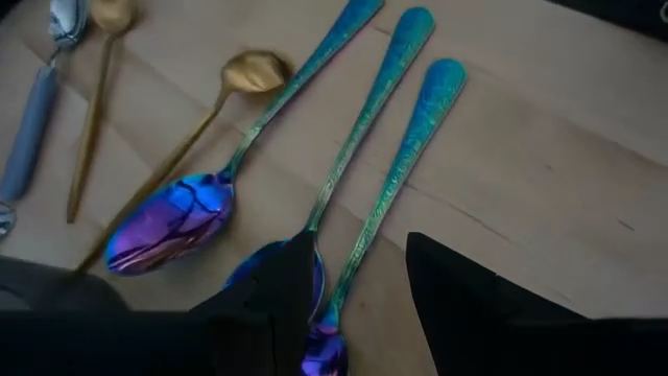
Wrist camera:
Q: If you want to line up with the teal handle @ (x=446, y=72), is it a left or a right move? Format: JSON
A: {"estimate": "right"}
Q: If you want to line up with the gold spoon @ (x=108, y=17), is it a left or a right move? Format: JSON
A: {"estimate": "left"}
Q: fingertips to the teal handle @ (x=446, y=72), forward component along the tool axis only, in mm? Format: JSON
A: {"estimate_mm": 82}
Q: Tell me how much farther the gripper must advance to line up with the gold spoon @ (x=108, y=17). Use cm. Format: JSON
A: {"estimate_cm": 15.8}
